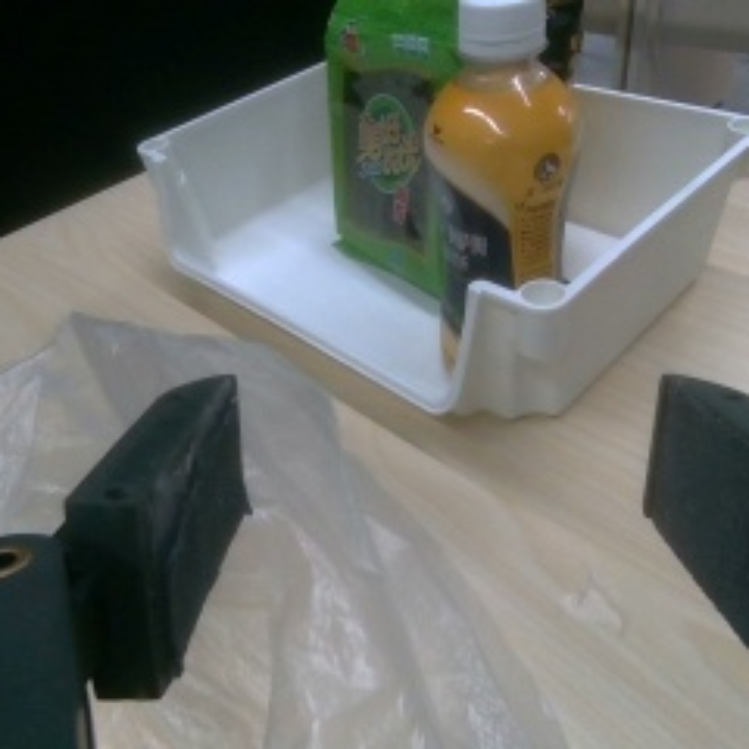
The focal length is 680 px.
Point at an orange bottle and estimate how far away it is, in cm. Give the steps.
Pixel: (500, 123)
Endpoints: (435, 182), (566, 182)
Apparent size = 566 - 435 = 131 px
Physical size ~ 4.9 cm
Depth = focal length * physical size / apparent size = 680 * 4.9 / 131 = 25.4 cm
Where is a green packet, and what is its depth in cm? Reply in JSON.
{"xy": [391, 39], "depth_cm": 33.2}
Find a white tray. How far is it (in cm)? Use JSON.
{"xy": [238, 163], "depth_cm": 45.1}
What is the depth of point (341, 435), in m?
0.315
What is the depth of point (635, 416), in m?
0.305
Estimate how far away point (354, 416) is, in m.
0.327
